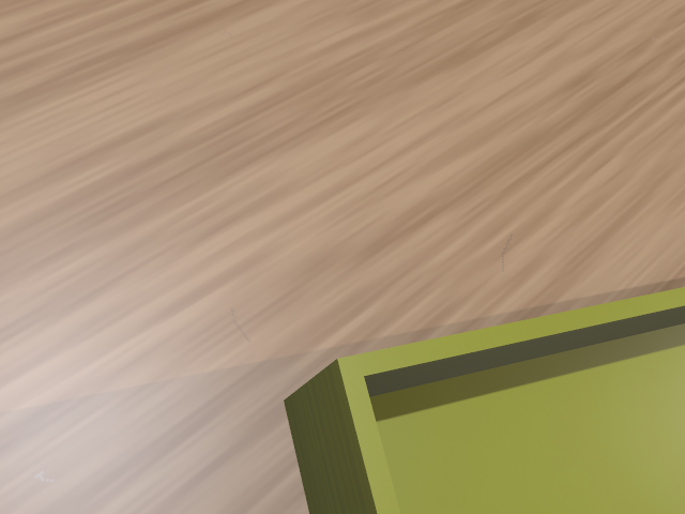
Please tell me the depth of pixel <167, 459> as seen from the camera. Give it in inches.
roughly 5.4 inches
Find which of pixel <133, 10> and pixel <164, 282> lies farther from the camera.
pixel <133, 10>
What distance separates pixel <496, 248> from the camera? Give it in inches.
roughly 7.2 inches
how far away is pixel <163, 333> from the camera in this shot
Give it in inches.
roughly 5.8 inches
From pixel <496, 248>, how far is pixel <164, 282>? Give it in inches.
roughly 3.5 inches
